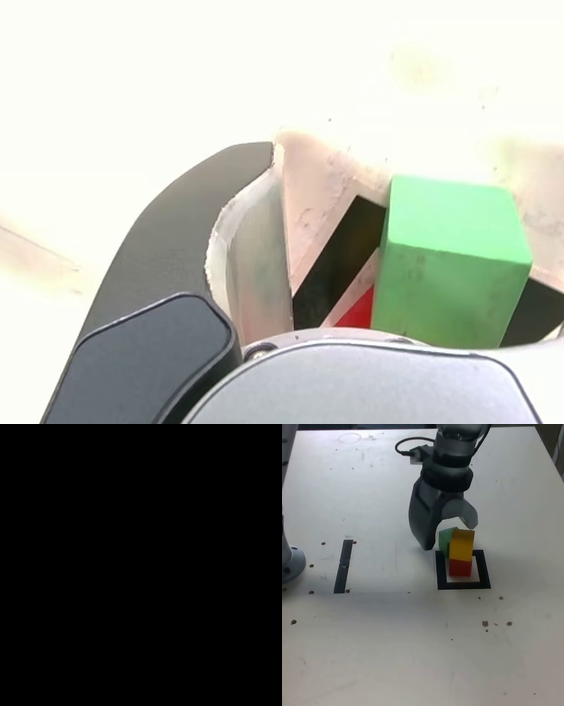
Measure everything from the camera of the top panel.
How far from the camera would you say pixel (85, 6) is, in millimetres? ~157 millimetres.
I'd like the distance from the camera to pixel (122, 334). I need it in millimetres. ~69 millimetres.
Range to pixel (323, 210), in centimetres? ~18.2 centimetres.
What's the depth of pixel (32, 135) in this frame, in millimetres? ~195 millimetres.
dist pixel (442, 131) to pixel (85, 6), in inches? ~5.2 inches.
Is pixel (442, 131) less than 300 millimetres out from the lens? Yes.
